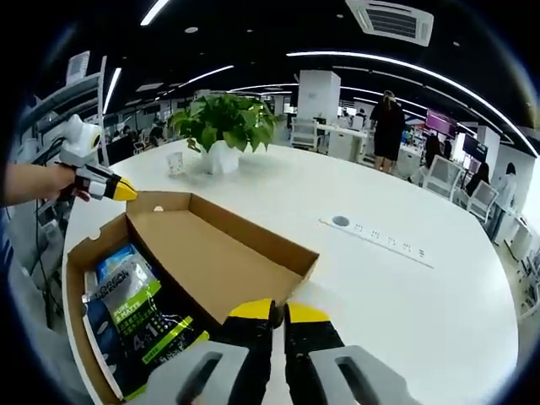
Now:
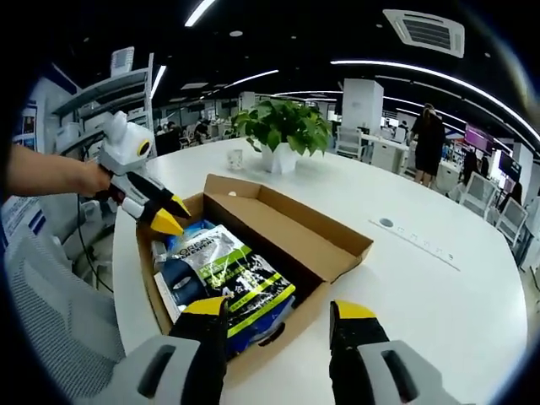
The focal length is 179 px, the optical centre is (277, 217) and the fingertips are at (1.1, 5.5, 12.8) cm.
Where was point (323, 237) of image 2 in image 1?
[261, 253]
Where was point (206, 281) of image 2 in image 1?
[119, 327]
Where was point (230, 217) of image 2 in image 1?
[145, 244]
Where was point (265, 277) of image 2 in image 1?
[177, 320]
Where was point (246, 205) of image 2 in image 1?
[173, 223]
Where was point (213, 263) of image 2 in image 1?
[126, 305]
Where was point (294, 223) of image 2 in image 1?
[228, 237]
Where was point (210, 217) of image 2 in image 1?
[135, 241]
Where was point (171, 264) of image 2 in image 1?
[93, 305]
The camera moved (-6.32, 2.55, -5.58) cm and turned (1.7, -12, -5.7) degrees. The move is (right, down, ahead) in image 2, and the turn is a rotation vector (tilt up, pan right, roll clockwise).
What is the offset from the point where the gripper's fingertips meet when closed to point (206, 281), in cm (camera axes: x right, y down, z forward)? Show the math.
Match in image 1: (119, 327)
Lens distortion: too large to triangulate
Depth ≈ 18.1 cm
Right of the camera ≈ -8.1 cm
Down from the camera ≈ 7.2 cm
Offset = (right, down, depth) - fingertips = (-8.1, 7.2, 18.1) - (1.1, 5.5, 12.8) = (-9.2, 1.7, 5.3) cm
Between the fingers? no
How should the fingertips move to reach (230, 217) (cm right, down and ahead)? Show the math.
Match in image 1: (145, 244)
Lens distortion: too large to triangulate
Depth ≈ 27.3 cm
Right of the camera = (x - centre x) · depth / focal length = (230 - 277) · 27.3 / 179 = -7.2 cm
Down from the camera = (y - centre y) · depth / focal length = (217 - 217) · 27.3 / 179 = 0.0 cm
Offset = (right, down, depth) - fingertips = (-7.2, 0.0, 27.3) - (1.1, 5.5, 12.8) = (-8.3, -5.5, 14.5) cm
Between the fingers? no
